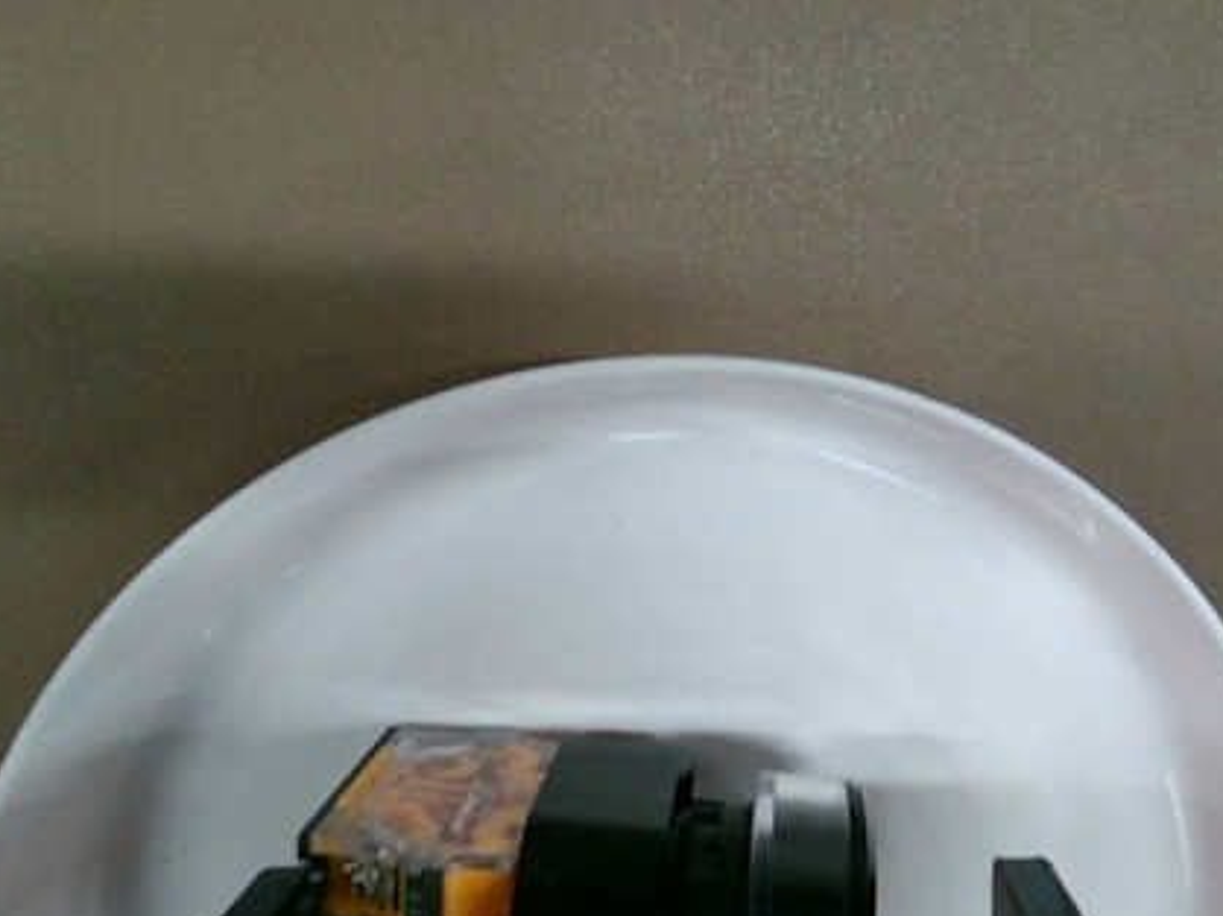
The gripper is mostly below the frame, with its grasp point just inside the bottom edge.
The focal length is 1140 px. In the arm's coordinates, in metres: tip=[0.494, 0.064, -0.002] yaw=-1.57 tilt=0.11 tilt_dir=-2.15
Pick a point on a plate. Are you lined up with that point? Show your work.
Plate: pixel (779, 566)
Going straight down, the gripper lands at: (657, 882)
Error right in the picture ≈ 0.018 m
Error up in the picture ≈ 0.047 m
Picture right, in the arm's axes = (cos(yaw), sin(yaw)) = (cos(-1.57), sin(-1.57)) = (0.001, -1.000)
Picture up, in the arm's axes = (-sin(yaw), cos(yaw)) = (1.000, 0.001)
Move = error right * picture right + error up * picture up = 0.018 * (0.001, -1.000) + 0.047 * (1.000, 0.001) = (0.047, -0.018) m
Target = tip + move = (0.494, 0.064) + (0.047, -0.018) = (0.541, 0.046) m
Distance to move = sqrt(0.047^2 + (-0.018)^2) = 0.050 m
Lined up (within 0.02 m)? 0.050 >= 0.02, so no
